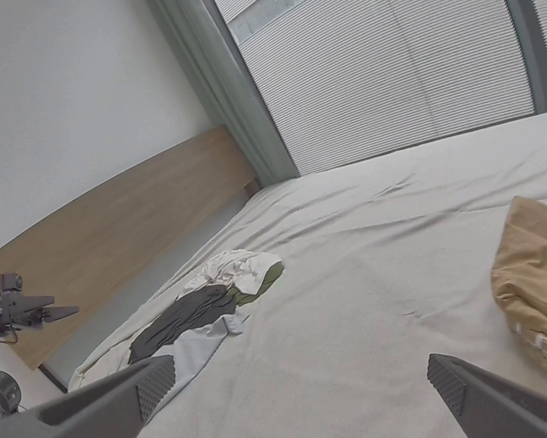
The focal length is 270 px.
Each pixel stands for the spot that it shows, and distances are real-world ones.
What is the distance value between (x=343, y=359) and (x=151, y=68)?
1.66 m

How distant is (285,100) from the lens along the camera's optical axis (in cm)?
152.3

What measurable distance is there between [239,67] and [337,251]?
4.104 feet

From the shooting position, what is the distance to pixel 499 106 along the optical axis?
3.158 feet

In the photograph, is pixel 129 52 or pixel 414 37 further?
pixel 129 52

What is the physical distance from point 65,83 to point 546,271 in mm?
1645

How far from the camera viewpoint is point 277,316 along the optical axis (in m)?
0.60

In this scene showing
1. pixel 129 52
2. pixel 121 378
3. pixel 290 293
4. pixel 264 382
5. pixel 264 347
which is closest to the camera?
pixel 121 378

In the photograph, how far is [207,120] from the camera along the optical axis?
1.64m

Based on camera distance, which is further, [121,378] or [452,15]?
[452,15]

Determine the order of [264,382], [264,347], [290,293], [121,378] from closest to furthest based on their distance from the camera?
1. [121,378]
2. [264,382]
3. [264,347]
4. [290,293]

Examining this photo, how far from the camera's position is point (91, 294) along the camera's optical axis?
93.3 cm

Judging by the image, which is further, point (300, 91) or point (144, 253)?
point (300, 91)

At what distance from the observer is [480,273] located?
0.39 meters

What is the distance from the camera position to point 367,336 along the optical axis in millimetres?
427

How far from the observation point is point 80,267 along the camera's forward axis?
3.048ft

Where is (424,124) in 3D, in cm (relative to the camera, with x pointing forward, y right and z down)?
(119.4, 74.0, -47.6)

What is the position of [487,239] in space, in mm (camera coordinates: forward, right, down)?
(447, 425, 40)

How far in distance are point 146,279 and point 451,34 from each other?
175.9 cm

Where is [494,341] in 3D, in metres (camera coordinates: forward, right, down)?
(0.278, 0.296, 0.168)

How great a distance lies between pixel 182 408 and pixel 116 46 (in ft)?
5.33

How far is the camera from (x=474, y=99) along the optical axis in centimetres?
101.3

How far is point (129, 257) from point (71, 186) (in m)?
0.39
